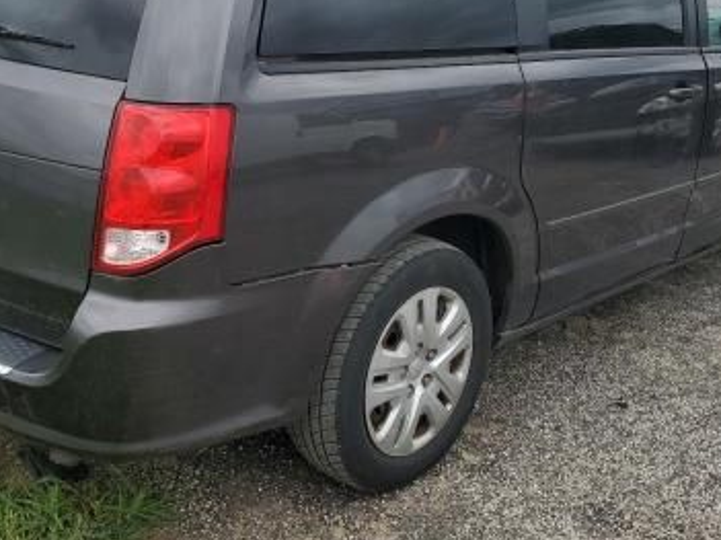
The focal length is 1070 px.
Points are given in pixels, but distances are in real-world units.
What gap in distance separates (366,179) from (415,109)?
243mm

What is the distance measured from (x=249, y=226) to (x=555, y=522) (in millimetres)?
1283

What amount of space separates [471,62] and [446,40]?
0.34 ft

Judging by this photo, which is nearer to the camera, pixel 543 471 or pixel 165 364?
pixel 165 364

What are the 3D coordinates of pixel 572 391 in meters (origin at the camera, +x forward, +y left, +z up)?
(3.86, -0.75, -0.42)

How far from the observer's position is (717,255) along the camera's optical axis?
5446 mm

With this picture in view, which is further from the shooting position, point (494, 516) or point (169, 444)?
point (494, 516)

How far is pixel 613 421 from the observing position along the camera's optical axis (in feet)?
12.0

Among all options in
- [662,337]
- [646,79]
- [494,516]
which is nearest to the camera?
[494,516]

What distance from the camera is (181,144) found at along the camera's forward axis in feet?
7.53

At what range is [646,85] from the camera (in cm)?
364

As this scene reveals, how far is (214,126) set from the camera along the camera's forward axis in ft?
7.60

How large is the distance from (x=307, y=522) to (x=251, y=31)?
1.36 metres

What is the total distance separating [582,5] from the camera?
11.2ft

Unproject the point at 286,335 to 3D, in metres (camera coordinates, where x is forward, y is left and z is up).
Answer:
(2.61, 0.18, -0.16)

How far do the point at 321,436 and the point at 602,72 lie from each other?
151 cm

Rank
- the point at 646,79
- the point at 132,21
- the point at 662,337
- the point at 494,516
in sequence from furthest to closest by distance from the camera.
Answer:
the point at 662,337
the point at 646,79
the point at 494,516
the point at 132,21

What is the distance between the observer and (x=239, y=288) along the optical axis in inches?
96.9

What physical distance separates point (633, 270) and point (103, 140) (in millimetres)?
2287

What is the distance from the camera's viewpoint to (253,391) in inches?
103

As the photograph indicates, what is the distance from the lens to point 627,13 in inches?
143

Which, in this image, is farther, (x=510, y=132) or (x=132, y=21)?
(x=510, y=132)

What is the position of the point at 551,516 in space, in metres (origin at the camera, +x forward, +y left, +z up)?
(3.08, -0.53, -0.68)
